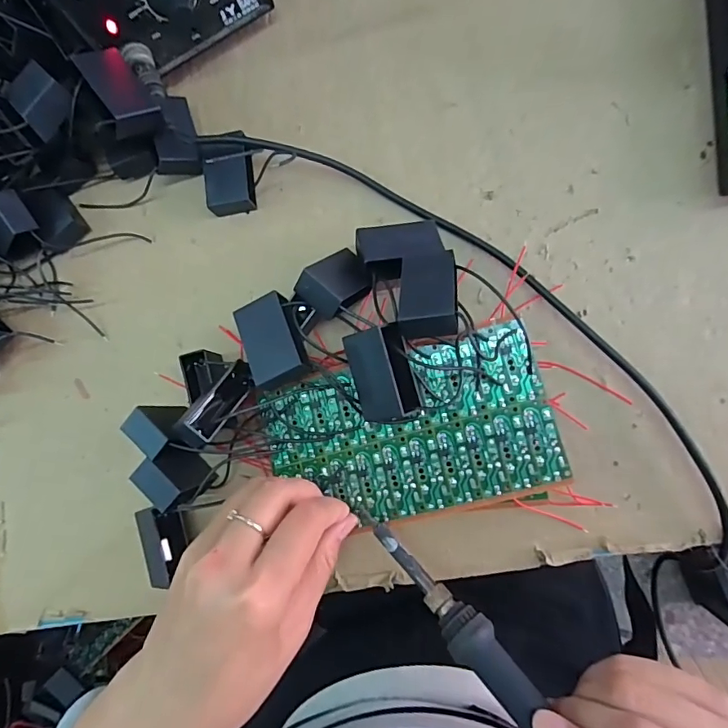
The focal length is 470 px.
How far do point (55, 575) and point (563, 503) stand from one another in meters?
0.331

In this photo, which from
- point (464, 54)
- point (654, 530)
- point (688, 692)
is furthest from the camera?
point (464, 54)

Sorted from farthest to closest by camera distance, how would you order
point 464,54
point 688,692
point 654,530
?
point 464,54 > point 654,530 > point 688,692

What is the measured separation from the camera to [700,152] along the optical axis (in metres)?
0.282

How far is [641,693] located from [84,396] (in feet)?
1.138

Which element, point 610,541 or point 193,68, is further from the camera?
point 193,68

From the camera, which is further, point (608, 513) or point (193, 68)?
point (193, 68)

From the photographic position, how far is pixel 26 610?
1.025ft

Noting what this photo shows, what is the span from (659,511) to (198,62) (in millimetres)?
412

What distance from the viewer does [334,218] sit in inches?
12.05

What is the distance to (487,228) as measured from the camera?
0.294m

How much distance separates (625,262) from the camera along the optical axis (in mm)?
282

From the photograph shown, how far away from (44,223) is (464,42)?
0.299 m

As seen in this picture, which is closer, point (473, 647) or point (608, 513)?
point (473, 647)

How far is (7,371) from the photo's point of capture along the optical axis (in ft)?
1.076

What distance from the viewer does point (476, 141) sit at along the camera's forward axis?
299 mm

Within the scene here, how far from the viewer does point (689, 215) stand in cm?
28.0

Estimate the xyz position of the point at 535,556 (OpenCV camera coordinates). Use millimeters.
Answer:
(99, 111, 276)

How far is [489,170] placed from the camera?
0.973ft

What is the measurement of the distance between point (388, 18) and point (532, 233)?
0.175m

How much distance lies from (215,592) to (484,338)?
0.181 metres

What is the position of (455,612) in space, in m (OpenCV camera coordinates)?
(0.044, 0.118, 0.226)

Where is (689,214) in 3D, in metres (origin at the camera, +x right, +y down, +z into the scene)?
(0.190, -0.088, 0.280)
